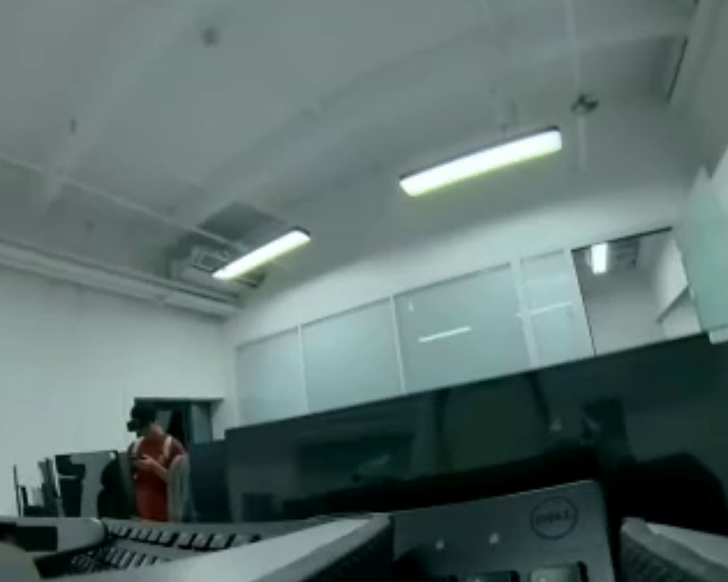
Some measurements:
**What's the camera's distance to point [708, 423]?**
About 0.163 m

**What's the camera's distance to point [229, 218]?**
About 3.947 m

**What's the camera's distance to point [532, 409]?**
About 0.254 m

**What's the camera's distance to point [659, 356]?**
About 0.207 m

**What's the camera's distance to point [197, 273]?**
About 3.903 m

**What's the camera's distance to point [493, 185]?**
About 2.900 m

